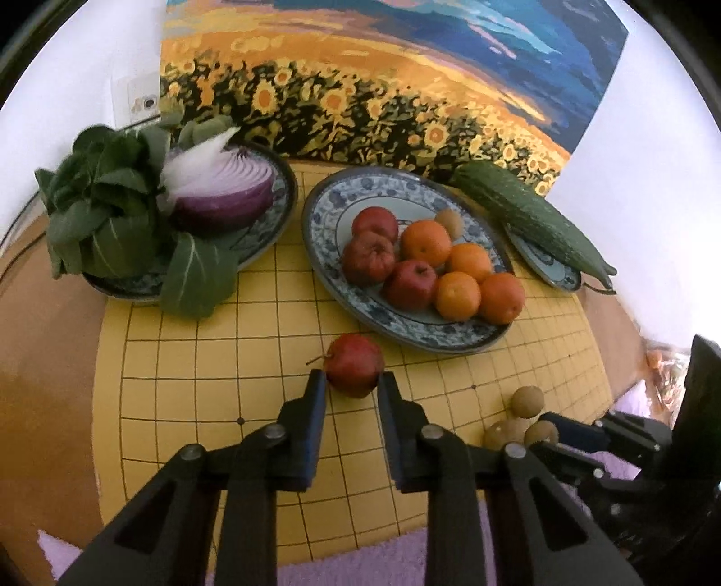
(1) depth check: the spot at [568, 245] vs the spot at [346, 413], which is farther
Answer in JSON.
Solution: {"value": "spot at [568, 245]"}
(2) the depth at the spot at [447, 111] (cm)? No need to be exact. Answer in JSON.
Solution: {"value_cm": 22}
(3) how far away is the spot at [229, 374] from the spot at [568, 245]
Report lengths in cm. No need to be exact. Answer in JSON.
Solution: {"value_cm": 34}
